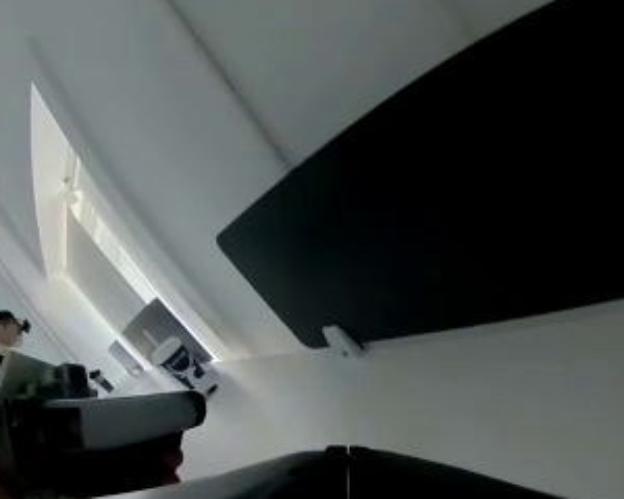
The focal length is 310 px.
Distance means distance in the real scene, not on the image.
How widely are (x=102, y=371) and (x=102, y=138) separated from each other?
7.676 ft

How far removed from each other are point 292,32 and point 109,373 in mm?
2868

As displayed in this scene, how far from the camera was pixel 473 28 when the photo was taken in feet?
0.920

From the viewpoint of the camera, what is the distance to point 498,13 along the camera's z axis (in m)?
0.259

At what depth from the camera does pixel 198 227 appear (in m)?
0.700

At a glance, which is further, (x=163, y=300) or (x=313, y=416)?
(x=163, y=300)

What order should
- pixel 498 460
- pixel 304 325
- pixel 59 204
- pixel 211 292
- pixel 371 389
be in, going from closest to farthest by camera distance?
pixel 498 460, pixel 371 389, pixel 304 325, pixel 211 292, pixel 59 204

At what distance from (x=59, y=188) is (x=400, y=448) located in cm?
186.4

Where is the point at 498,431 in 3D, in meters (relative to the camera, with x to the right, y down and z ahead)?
(0.158, 0.153, 0.212)

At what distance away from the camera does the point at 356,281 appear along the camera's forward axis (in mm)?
365

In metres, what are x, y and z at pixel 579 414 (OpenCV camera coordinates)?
(0.206, 0.124, 0.171)

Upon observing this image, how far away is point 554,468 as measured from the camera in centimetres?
15.4

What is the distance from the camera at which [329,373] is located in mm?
457

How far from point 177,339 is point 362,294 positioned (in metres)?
0.624

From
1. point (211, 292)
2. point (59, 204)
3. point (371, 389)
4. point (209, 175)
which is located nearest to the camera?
point (371, 389)

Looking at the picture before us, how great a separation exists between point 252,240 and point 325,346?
204 mm

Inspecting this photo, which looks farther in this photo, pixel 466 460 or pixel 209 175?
pixel 209 175

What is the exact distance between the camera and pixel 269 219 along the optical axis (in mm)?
384

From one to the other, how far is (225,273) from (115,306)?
160.2 centimetres

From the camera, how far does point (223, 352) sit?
85.2cm

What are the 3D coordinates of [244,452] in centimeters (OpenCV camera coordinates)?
(-11.4, 31.6, 43.3)

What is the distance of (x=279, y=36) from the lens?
0.397 meters

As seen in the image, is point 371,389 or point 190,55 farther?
point 190,55
